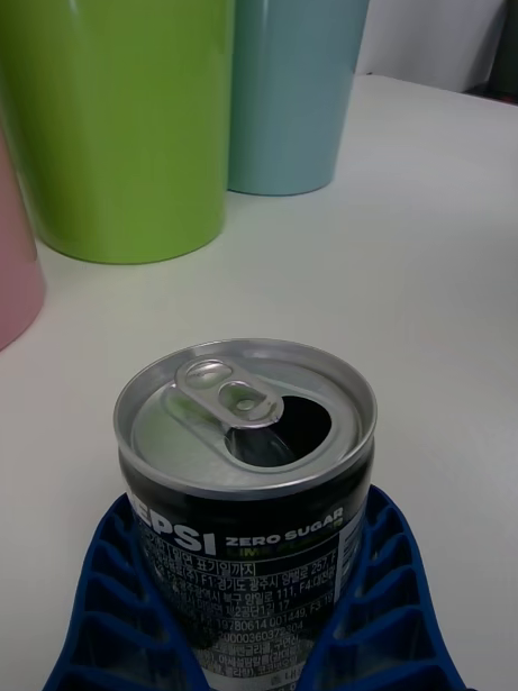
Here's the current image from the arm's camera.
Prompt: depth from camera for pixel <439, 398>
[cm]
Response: 23.5 cm

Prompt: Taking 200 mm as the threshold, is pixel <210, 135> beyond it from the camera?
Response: yes

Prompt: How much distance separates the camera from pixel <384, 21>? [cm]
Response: 80.8 cm

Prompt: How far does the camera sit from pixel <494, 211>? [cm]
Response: 41.8 cm

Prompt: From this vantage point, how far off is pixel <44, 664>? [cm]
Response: 14.0 cm

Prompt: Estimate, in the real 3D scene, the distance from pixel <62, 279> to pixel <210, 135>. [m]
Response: 0.136 m

